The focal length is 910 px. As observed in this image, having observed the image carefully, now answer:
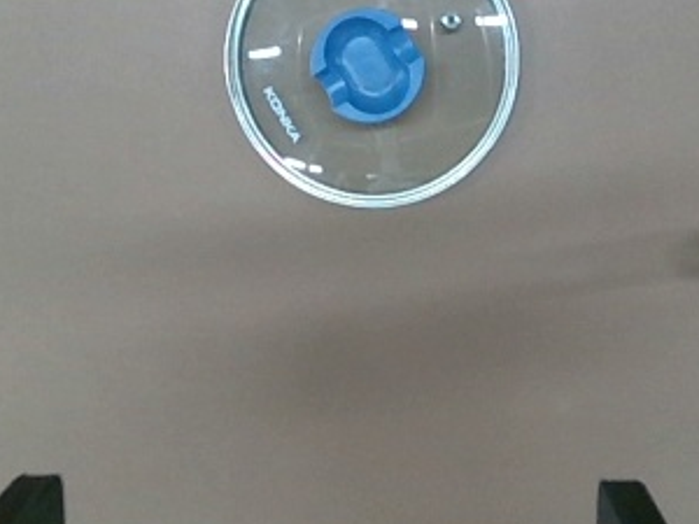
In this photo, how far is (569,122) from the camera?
0.522m

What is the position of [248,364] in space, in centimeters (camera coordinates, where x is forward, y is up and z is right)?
(57.3, -6.2, -6.2)

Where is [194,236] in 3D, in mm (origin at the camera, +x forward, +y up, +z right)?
(555, 17, -93)

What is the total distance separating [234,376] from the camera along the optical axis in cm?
57.6

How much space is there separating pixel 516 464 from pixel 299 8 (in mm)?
311

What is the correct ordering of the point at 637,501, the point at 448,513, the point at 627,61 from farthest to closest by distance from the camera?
the point at 448,513
the point at 627,61
the point at 637,501

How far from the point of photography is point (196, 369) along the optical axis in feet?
1.891

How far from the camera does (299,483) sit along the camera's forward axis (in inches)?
23.27

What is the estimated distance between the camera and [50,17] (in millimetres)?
526

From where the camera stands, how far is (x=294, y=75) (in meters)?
0.526

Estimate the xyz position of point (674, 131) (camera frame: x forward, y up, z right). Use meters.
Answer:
(0.519, 0.077, 0.192)

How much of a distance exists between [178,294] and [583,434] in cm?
26.5

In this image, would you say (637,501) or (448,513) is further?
(448,513)

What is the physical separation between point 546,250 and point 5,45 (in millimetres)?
344

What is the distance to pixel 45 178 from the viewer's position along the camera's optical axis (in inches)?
21.71

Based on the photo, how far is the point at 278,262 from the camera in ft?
1.822

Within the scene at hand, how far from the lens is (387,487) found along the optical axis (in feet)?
1.928

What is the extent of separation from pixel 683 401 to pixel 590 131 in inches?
7.04

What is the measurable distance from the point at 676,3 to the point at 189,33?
0.284 metres

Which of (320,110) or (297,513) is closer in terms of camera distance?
(320,110)

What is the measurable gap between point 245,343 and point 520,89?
228mm

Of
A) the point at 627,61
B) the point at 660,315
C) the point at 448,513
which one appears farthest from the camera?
the point at 448,513

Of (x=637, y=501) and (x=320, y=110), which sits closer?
(x=637, y=501)
